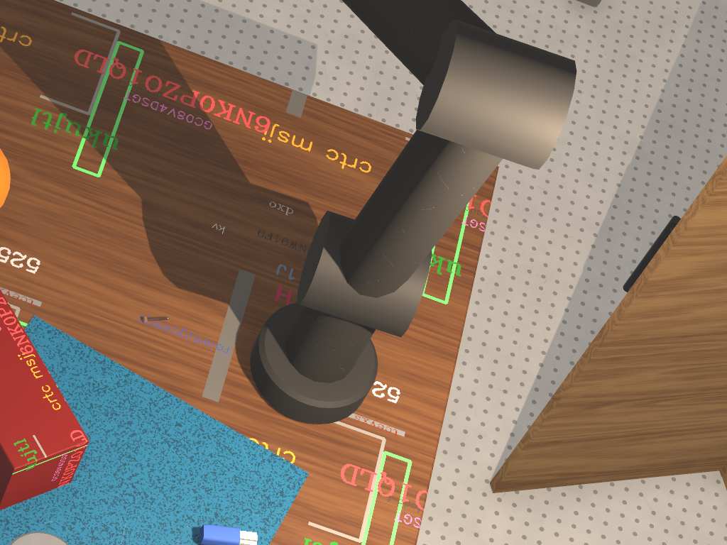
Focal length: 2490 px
Question: Range to the plug located at <226, 536>?
(a) 0.4 meters
(b) 0.7 meters
(c) 2.0 meters
(d) 1.2 meters
Answer: c

Question: Range to the spot at pixel <429, 223>?
(a) 3.7 meters
(b) 5.3 meters
(c) 2.6 meters
(d) 1.8 meters
Answer: d

Question: Range to the spot at pixel <486, 15>?
(a) 3.4 meters
(b) 2.3 meters
Answer: a

